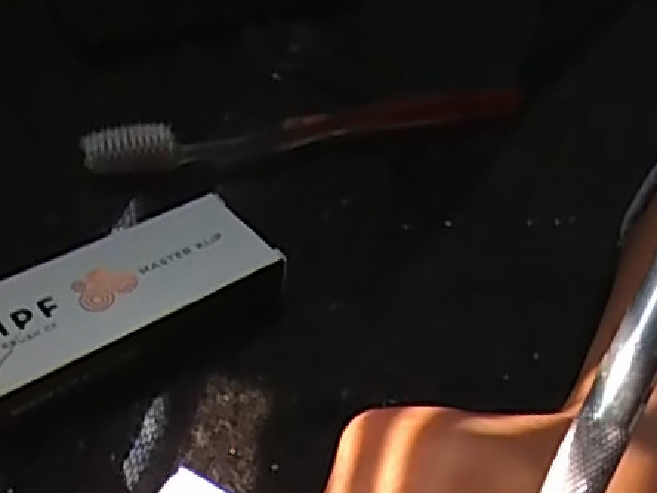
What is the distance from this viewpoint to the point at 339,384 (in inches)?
10.37

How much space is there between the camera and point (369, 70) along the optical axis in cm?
68.3

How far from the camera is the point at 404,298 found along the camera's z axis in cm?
28.9

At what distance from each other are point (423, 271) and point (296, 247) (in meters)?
0.046

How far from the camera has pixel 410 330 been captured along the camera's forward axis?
0.281 metres

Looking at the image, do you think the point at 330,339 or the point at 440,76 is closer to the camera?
the point at 330,339

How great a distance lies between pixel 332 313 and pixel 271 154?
8.8 centimetres

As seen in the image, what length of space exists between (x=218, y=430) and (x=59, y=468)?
0.149 feet

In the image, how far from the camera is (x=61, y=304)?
9.93 inches

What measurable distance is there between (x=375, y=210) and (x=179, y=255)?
0.082m

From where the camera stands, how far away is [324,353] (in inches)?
10.60

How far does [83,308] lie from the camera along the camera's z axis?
25.2cm

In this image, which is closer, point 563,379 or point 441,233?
point 563,379

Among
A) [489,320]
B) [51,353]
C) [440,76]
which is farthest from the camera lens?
[440,76]

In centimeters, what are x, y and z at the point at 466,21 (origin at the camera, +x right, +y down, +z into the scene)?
(10.0, -16.2, 61.8)

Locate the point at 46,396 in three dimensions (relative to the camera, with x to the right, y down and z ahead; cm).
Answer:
(-8.0, 4.3, 23.7)

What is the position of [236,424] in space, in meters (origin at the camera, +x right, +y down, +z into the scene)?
(-0.027, 0.052, 0.247)

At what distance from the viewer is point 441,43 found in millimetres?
643

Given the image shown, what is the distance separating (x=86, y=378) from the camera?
0.243 m

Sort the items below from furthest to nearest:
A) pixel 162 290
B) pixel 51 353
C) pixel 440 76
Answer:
pixel 440 76, pixel 162 290, pixel 51 353

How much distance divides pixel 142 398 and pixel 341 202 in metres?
0.116

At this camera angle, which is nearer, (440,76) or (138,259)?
(138,259)
